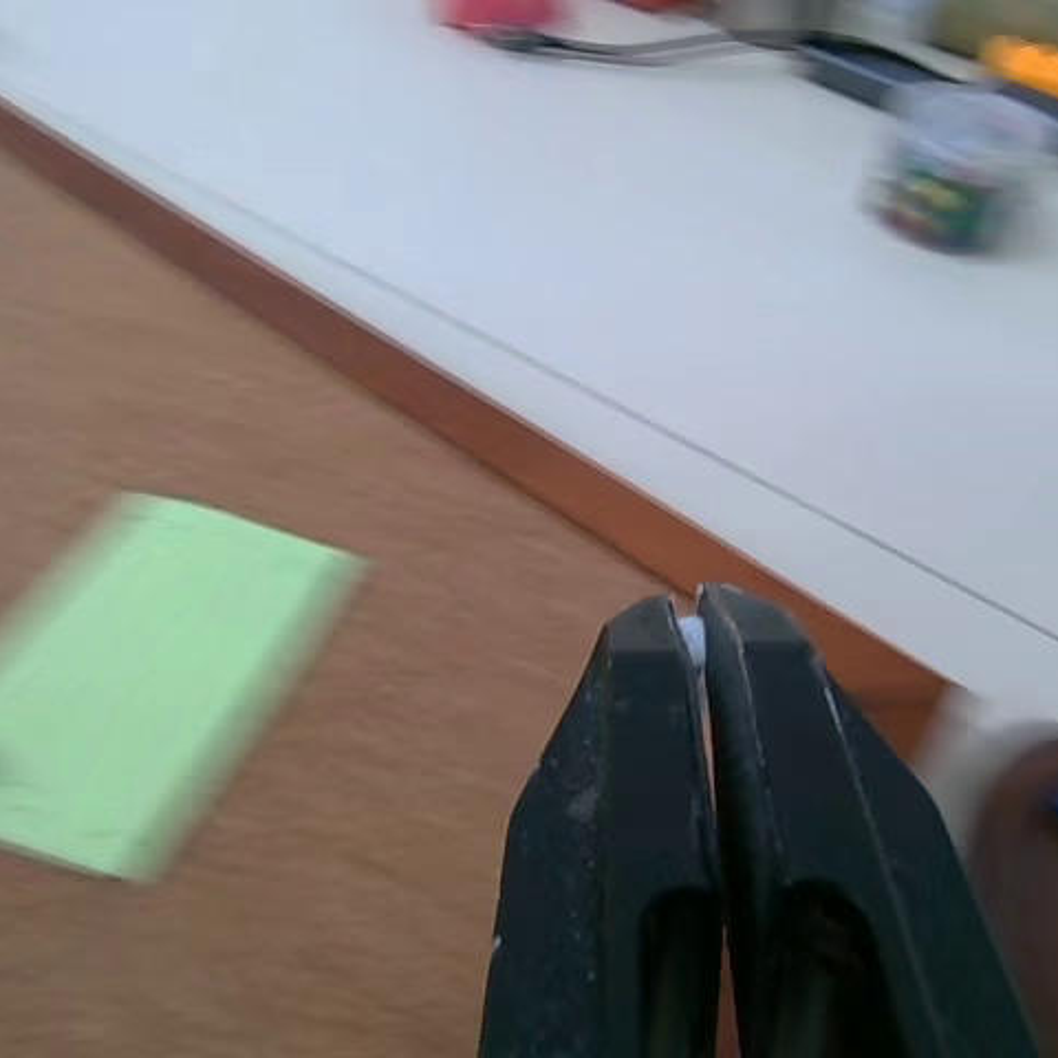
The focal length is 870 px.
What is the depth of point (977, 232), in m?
0.333
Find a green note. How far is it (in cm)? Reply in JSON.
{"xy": [102, 715], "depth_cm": 15.3}
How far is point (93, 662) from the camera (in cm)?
16.0
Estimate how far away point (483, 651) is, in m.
0.171
